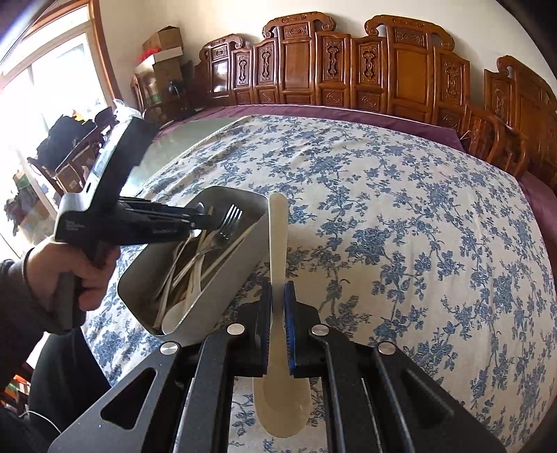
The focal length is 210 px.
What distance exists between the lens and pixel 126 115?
1.35 meters

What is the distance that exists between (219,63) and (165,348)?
1.97 m

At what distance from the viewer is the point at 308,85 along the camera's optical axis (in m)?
1.10

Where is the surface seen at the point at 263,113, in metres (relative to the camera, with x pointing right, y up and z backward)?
(-0.085, 0.721, -1.125)

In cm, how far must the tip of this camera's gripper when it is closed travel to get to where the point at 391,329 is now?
14.2

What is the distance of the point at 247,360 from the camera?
0.222ft

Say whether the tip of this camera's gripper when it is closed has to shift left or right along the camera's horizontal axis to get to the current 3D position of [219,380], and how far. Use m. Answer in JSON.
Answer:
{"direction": "left", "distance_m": 0.019}

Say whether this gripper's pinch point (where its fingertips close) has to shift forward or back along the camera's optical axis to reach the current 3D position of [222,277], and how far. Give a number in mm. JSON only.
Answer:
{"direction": "forward", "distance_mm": 76}

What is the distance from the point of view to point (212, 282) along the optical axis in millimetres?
193

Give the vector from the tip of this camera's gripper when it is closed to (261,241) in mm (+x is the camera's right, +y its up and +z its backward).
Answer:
(-20, 29, -130)

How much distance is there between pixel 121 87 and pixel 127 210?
7.634ft

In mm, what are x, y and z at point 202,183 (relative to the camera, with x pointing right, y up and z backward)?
(-157, 108, -424)

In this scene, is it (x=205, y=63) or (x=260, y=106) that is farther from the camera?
(x=205, y=63)

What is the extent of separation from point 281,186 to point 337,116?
831 mm

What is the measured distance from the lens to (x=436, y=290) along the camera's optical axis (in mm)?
198

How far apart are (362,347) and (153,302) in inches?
10.49

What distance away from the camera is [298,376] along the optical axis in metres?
0.07

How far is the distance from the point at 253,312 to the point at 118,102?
2351 millimetres

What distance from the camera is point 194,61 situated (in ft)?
4.60

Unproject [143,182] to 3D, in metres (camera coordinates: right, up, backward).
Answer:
(-0.374, 0.148, -0.504)

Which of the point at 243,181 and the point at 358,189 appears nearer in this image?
the point at 358,189

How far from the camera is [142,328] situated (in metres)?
0.22

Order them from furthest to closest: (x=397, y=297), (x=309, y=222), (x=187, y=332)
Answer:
(x=309, y=222) > (x=397, y=297) > (x=187, y=332)

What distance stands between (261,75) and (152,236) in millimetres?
1557

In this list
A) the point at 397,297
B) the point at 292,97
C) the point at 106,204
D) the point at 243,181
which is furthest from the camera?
the point at 292,97

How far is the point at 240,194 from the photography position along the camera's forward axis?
293 mm

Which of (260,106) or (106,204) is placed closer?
(106,204)
